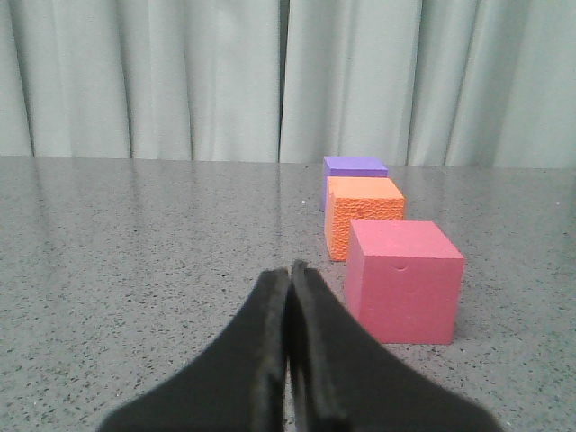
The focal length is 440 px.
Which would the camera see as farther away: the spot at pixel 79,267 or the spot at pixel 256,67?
The spot at pixel 256,67
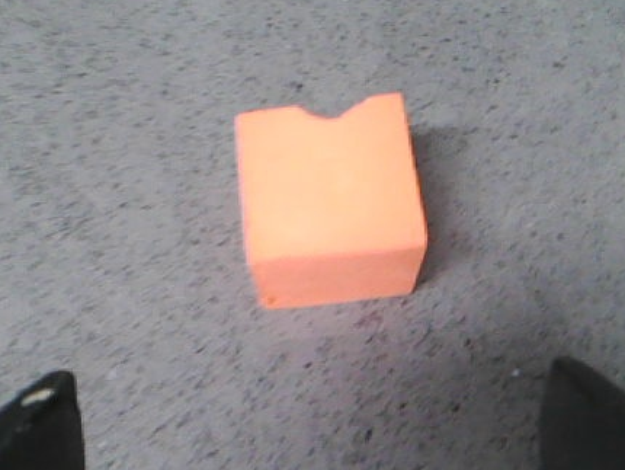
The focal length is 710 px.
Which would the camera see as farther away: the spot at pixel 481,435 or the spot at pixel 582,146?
The spot at pixel 582,146
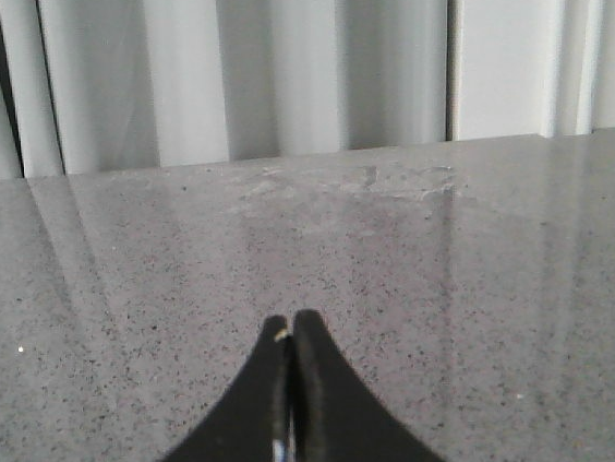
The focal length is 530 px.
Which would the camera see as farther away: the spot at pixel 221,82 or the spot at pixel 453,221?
The spot at pixel 221,82
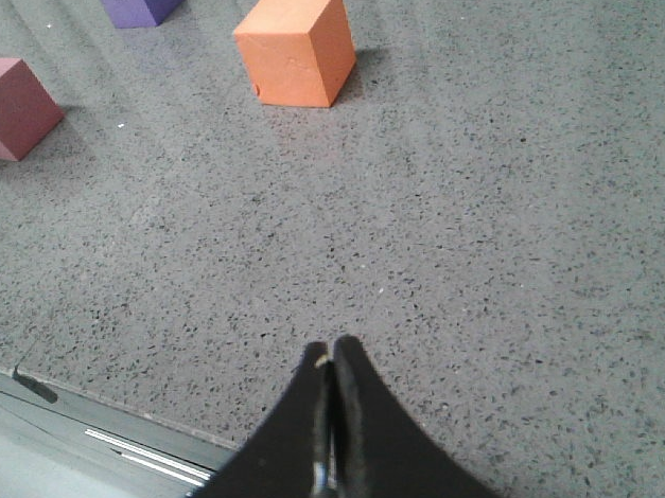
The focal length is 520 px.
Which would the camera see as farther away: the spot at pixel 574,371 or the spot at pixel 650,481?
The spot at pixel 574,371
